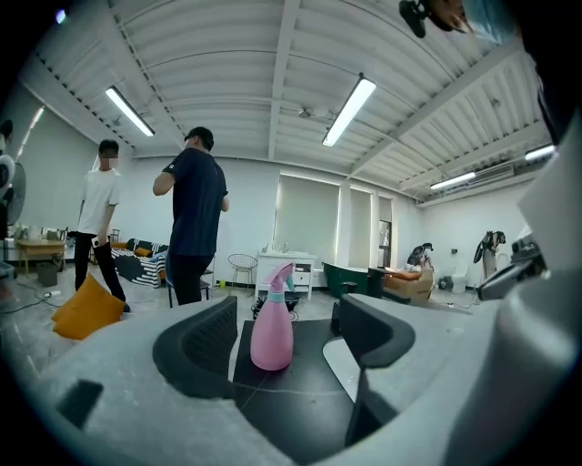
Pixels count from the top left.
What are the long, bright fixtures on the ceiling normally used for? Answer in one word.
Lighting
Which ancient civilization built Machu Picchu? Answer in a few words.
The Inca
Range to pixel column 329, row 221? No need to be exact.
The camera is 3.2 m from pixel column 329, row 221.
What's the depth to pixel column 402, row 245? No need to be exact.
Estimated at 3.4 m.
From the camera, how far is pixel column 336, row 123? No need to be exact.
Maybe 1.5 m.
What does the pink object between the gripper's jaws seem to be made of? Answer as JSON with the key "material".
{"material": "plastic"}
Camera distance of the bottle at column 273, row 324? No need to be exact.
The depth is 0.2 m.
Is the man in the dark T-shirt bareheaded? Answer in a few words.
No, he's wearing a cap.
